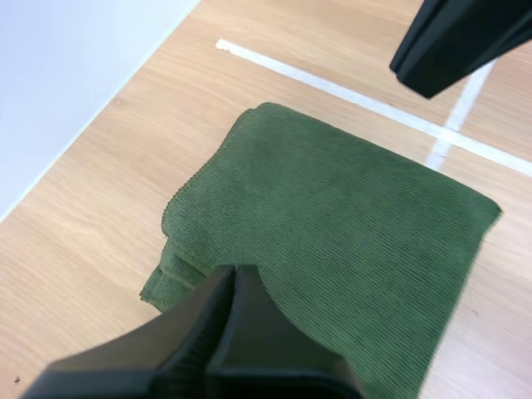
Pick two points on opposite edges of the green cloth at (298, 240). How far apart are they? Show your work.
True size ≈ 19.8 cm
Opposite edges: (180, 189), (453, 307)
Apparent size = sqrt((453 - 180)^2 + (307 - 189)^2) = 297 px
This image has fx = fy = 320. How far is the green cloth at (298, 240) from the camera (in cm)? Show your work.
Depth = focal length * true size / apparent size = 320 * 19.8 / 297 = 21.3 cm
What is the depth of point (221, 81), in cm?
32.1
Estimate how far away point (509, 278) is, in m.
0.226
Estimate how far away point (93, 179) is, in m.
0.296
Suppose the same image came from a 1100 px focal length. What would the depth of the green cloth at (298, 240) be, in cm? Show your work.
Depth = focal length * true size / apparent size = 1100 * 19.8 / 297 = 73.3 cm
